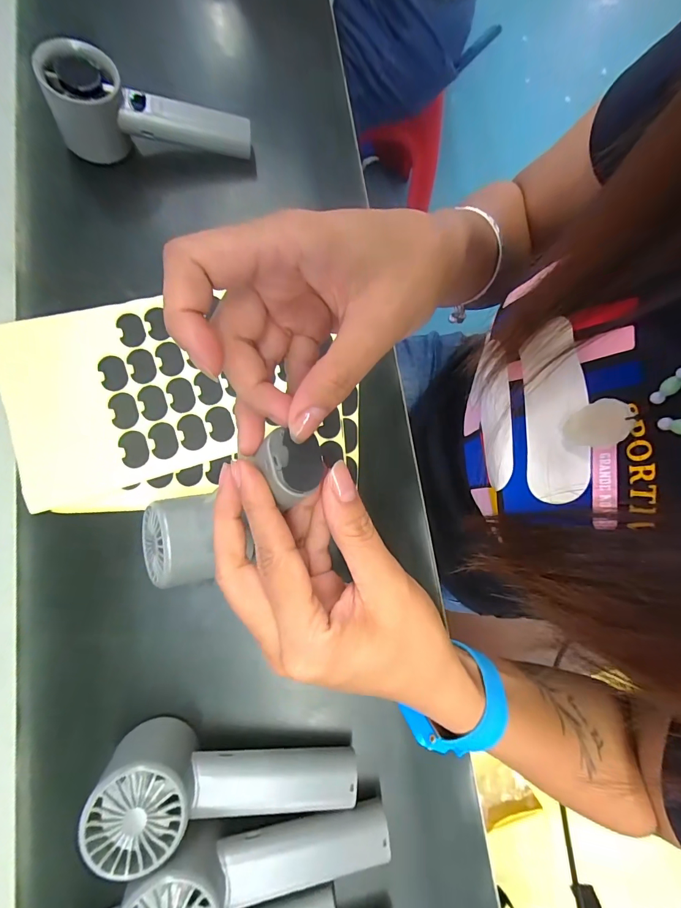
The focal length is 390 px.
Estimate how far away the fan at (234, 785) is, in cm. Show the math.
Endpoints: (78, 842), (353, 750)
Real size ≈ 18.7 cm
Size in the image = sqrt((353 - 78)^2 + (842 - 750)^2) = 290 px
Depth = focal length * real size / size in the image = 390 * 18.7 / 290 = 25.1 cm
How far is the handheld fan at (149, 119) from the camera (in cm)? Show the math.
Endpoints: (32, 53), (250, 158)
Real size ≈ 20.5 cm
Size in the image = sqrt((250 - 32)^2 + (158 - 53)^2) = 242 px
Depth = focal length * real size / size in the image = 390 * 20.5 / 242 = 33.0 cm
